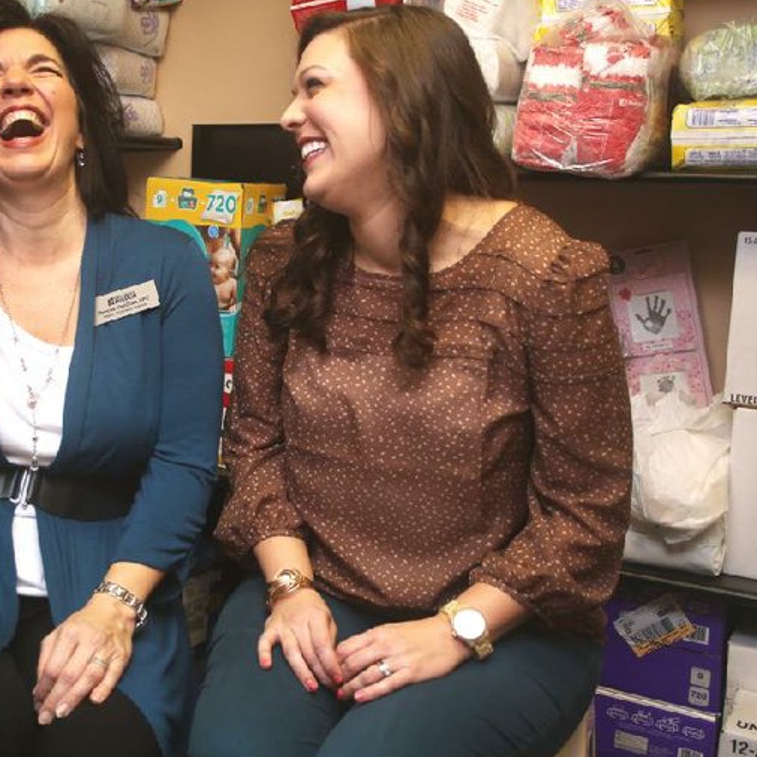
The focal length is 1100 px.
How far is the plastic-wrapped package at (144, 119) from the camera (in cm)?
300.7
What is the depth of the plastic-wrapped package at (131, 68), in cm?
300.4
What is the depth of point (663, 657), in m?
2.148
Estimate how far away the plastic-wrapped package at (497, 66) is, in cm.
216.2
